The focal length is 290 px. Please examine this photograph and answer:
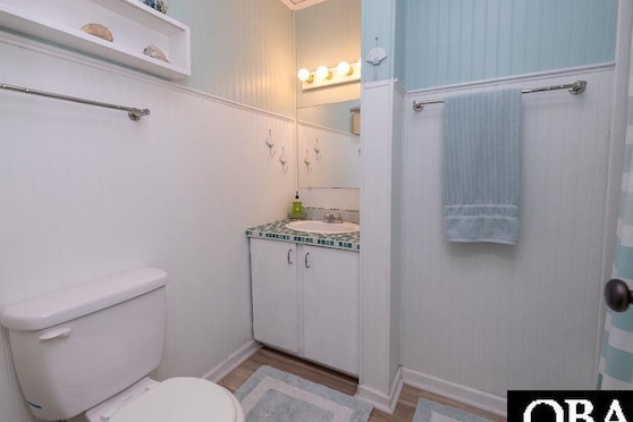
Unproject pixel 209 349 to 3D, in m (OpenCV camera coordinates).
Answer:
(-0.63, 0.81, 1.74)

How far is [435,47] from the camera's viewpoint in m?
1.51

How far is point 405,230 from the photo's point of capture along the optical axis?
5.56 ft

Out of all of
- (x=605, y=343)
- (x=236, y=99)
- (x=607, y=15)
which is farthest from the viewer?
(x=236, y=99)

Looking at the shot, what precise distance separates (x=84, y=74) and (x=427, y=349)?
2.13 meters

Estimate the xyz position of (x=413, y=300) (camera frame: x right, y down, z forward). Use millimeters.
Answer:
(564, 514, 1724)

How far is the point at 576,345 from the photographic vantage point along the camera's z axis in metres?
1.40

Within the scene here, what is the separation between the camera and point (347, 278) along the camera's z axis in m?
1.64

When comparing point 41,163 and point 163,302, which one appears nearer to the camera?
point 41,163

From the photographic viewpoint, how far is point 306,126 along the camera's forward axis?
231cm

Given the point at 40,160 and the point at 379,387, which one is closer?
the point at 40,160

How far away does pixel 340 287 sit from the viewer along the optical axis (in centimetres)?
167

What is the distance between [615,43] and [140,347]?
2.30 meters

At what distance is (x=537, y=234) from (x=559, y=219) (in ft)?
0.37

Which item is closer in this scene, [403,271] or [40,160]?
[40,160]

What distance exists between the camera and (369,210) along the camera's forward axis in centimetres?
149

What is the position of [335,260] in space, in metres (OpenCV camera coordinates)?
(0.11, 0.28, 1.67)

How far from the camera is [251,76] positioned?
1.89m

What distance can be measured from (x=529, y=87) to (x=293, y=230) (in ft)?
4.76

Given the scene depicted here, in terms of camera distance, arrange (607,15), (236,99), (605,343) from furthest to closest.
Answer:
(236,99) > (607,15) > (605,343)

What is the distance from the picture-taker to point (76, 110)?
109 centimetres

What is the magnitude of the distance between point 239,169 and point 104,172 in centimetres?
78

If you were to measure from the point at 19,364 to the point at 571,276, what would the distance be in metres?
2.20
